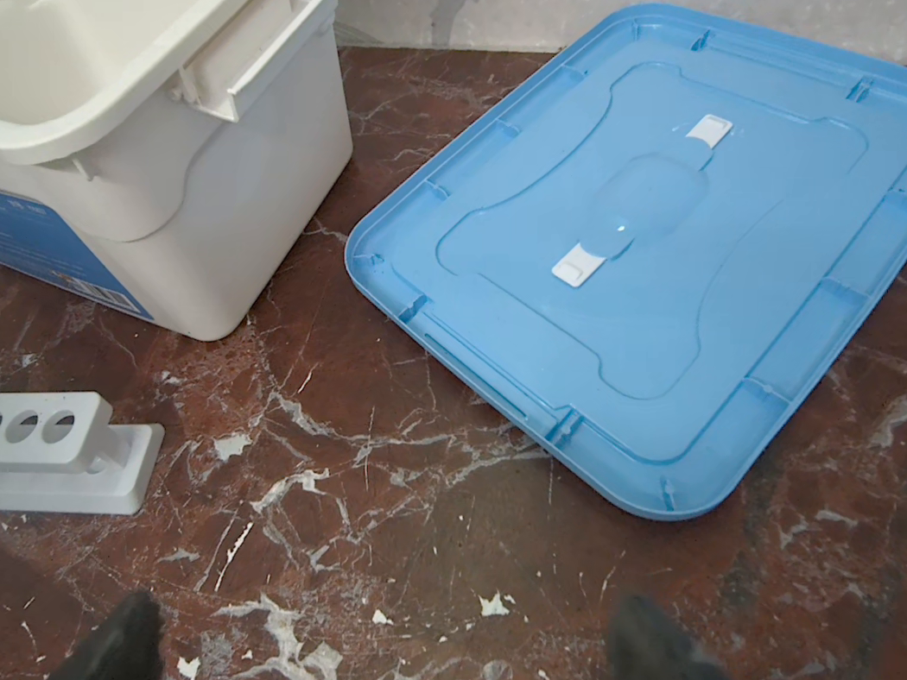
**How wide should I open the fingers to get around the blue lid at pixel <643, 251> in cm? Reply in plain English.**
The span of the blue lid at pixel <643, 251> from edge to edge is 25.6 cm.

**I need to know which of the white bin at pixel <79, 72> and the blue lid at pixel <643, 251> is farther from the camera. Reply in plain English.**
Between the white bin at pixel <79, 72> and the blue lid at pixel <643, 251>, the greater distance from the camera belongs to the white bin.

